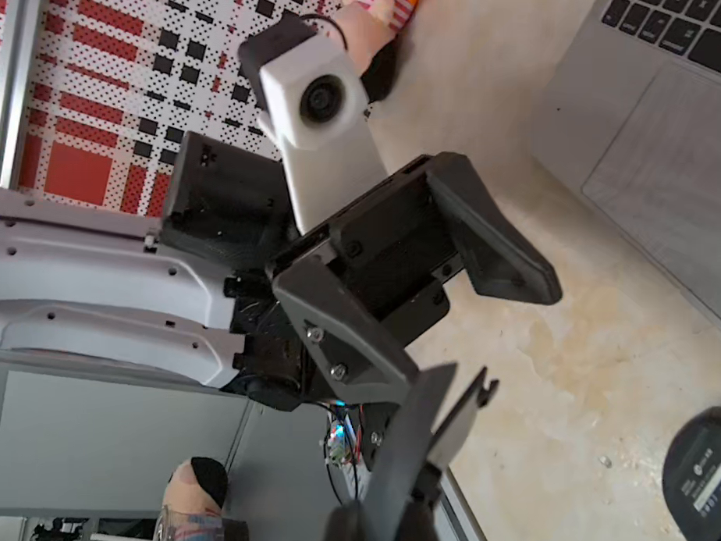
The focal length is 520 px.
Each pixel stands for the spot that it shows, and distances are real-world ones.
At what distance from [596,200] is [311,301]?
0.205 meters

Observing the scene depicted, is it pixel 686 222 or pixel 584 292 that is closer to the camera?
pixel 686 222

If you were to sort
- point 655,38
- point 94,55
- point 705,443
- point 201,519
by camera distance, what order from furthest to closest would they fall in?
point 201,519
point 94,55
point 655,38
point 705,443

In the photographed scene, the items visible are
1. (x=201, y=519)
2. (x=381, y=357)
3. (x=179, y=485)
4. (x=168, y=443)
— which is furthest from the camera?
(x=168, y=443)

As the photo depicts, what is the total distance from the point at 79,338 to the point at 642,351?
38.6 cm

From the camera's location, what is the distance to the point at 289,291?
8.67 inches

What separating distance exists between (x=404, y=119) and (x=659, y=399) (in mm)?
422

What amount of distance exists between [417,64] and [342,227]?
43.7 cm

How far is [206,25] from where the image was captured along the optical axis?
2.162 ft

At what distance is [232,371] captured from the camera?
45.2 cm

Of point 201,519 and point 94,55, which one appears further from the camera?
point 201,519

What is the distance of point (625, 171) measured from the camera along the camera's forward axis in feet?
1.001

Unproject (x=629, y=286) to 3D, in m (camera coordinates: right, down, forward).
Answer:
(0.153, 0.008, 0.295)

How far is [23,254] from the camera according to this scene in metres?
0.325

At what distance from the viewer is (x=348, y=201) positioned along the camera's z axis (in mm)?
247

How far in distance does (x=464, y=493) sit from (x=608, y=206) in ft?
0.704

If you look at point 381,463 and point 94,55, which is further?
point 94,55

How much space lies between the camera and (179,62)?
2.193 ft

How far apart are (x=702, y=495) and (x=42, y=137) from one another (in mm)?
737

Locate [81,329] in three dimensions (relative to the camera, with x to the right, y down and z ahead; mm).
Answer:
(-210, 41, 402)

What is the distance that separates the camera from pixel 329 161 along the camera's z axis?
8.93 inches

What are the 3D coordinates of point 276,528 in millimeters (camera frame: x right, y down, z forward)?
(-107, 309, 692)

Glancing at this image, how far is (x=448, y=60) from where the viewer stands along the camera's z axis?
53.9cm
